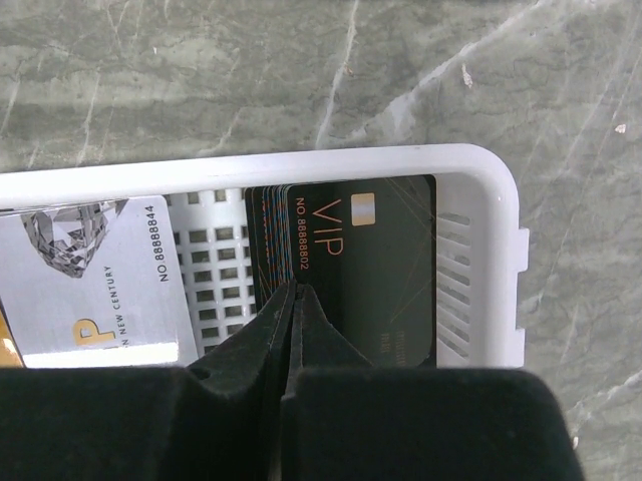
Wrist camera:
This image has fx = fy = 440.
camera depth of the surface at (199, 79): 14.9 cm
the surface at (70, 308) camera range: 15.1 cm
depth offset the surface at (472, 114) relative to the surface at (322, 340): 8.1 cm
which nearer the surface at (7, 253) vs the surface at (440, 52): the surface at (7, 253)
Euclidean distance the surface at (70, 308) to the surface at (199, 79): 9.2 cm
